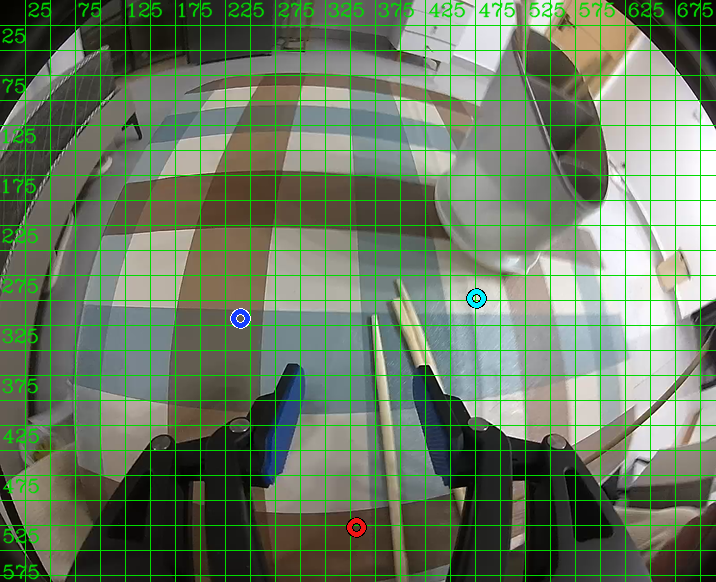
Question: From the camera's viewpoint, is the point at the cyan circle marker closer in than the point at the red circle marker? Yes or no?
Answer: No.

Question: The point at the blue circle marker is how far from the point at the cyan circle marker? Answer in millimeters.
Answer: 170

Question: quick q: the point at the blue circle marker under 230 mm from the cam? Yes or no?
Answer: Yes.

